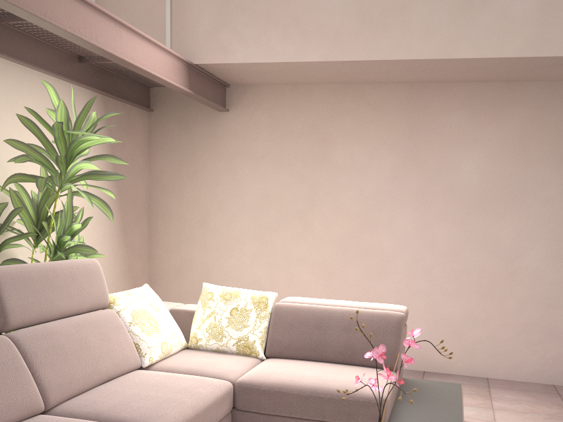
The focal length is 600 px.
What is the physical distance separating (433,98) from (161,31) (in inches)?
80.9

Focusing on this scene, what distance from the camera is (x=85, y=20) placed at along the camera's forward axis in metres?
3.41

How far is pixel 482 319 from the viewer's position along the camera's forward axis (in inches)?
184

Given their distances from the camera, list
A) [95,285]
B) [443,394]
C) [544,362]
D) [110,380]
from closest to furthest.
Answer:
1. [110,380]
2. [95,285]
3. [443,394]
4. [544,362]

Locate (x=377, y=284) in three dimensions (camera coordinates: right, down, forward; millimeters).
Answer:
(793, 596, 4917)

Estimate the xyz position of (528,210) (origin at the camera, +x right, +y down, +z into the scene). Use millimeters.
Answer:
(1865, 1, 4622)

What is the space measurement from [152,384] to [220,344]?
2.55ft

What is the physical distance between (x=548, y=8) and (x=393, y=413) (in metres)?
2.68

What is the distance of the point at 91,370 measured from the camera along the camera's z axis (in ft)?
8.70

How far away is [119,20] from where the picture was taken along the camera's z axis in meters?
3.68

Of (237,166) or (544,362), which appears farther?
(237,166)

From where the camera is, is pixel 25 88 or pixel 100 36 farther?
pixel 25 88

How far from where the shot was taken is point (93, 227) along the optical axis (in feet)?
15.3

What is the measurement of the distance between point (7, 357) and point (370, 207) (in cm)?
328

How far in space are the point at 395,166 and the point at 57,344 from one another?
3143 mm

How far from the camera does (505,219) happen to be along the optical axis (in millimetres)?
4665

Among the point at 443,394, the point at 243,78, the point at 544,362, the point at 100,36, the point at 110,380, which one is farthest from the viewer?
the point at 243,78

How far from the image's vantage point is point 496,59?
13.5 feet

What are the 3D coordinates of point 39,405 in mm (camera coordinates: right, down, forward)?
(-962, 757, 2282)

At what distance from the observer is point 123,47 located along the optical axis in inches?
148

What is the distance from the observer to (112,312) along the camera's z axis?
3.08m

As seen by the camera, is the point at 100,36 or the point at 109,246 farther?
the point at 109,246

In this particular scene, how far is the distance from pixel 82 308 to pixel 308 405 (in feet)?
3.92
